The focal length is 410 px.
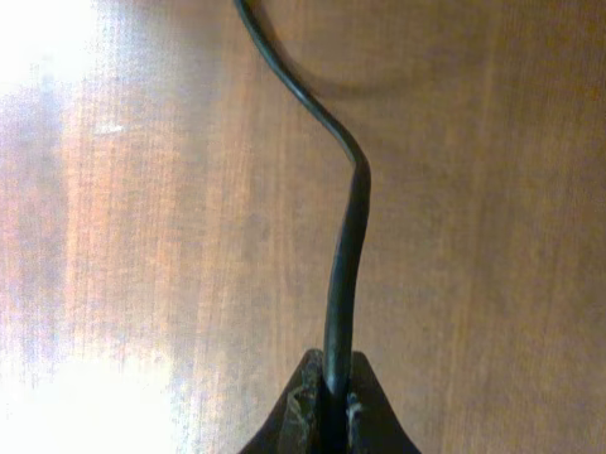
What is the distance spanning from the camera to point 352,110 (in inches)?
7.30

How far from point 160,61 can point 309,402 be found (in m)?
0.178

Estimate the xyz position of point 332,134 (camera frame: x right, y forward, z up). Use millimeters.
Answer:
(14, 188, 42)

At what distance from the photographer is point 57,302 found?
215 millimetres

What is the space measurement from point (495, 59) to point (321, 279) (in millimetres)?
127

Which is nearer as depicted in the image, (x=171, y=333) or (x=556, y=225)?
(x=556, y=225)

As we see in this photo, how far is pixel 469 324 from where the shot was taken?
188mm

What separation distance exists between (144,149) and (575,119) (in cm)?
19.9

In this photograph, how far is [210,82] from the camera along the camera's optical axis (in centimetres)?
19.3

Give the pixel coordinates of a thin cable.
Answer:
(345, 254)

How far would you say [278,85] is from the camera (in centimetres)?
18.9

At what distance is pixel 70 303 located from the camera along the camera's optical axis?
21.4cm

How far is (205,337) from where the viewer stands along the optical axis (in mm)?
206

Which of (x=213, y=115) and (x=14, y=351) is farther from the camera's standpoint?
(x=14, y=351)

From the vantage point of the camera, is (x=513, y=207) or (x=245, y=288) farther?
(x=245, y=288)

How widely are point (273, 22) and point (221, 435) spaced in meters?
0.202

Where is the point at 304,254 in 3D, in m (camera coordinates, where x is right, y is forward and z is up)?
(0.001, 0.195, -0.013)

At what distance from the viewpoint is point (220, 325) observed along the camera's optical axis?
0.205 metres
